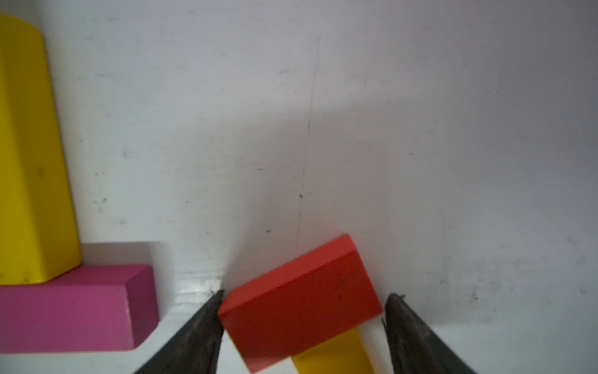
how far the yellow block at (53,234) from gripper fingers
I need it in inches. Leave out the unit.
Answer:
4.3
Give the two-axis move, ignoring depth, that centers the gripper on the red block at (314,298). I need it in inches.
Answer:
right by 0.0, then up by 0.6
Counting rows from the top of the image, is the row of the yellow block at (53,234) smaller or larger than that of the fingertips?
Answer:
Smaller
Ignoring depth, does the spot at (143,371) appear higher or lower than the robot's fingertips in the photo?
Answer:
Lower
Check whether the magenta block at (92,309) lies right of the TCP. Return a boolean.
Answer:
False
